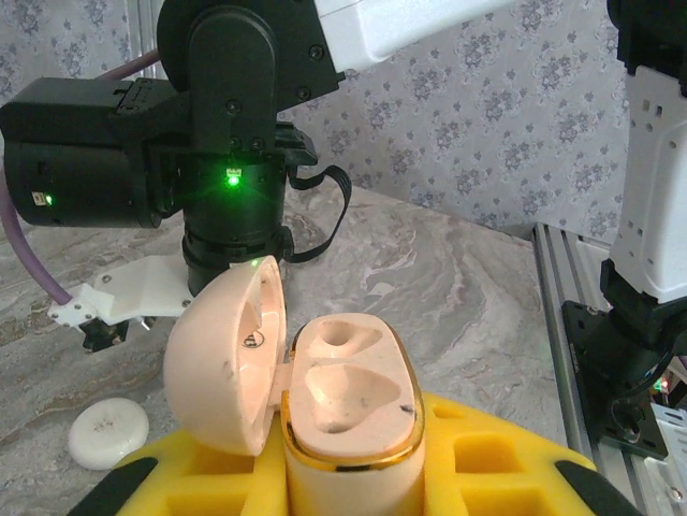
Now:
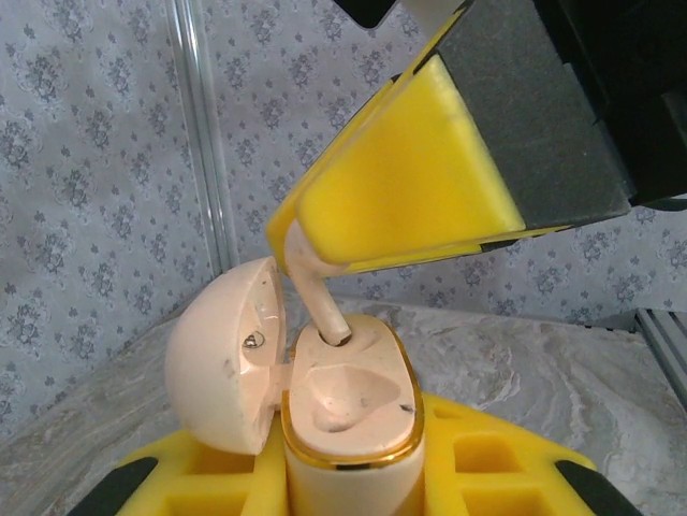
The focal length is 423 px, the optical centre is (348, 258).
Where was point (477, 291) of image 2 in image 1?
[401, 180]
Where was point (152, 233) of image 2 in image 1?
[66, 40]
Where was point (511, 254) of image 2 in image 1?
[441, 148]
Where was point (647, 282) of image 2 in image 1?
[552, 199]
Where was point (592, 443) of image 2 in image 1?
[459, 313]
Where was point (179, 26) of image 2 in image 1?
out of view
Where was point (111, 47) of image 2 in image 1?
out of view
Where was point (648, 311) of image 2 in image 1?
[545, 226]
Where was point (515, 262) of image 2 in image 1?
[443, 158]
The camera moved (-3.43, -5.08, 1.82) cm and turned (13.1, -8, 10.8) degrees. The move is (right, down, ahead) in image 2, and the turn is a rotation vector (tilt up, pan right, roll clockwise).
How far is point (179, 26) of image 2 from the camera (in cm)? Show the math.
Match in image 1: out of view, so can't triangulate
Depth ≈ 66.5 cm
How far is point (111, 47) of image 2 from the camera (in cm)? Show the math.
Match in image 1: out of view, so can't triangulate
Depth ≈ 56.7 cm
